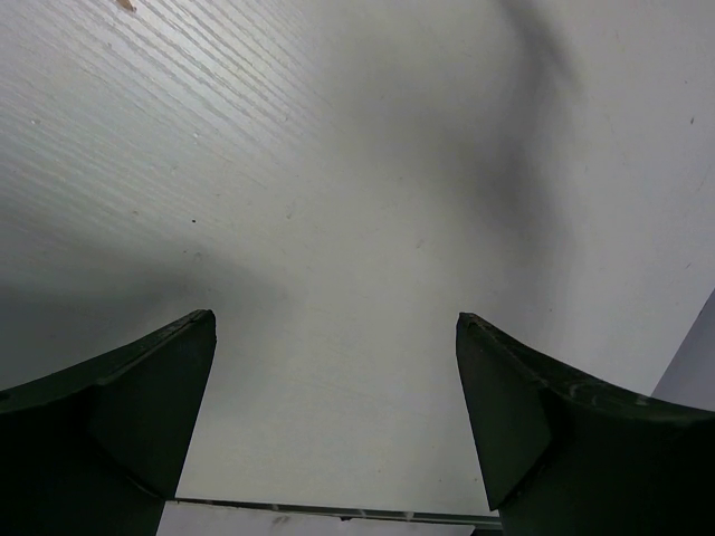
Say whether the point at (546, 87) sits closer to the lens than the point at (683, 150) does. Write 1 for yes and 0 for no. 1
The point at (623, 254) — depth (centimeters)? about 46.8 centimeters
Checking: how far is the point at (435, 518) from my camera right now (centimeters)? about 43.5 centimeters
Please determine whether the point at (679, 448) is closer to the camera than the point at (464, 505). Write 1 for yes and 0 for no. 1
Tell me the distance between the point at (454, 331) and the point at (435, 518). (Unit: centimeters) about 22.0 centimeters
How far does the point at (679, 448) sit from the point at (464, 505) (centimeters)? about 47.8 centimeters
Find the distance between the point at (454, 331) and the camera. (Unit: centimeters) about 34.4 centimeters
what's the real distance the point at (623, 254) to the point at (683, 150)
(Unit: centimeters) about 12.5 centimeters
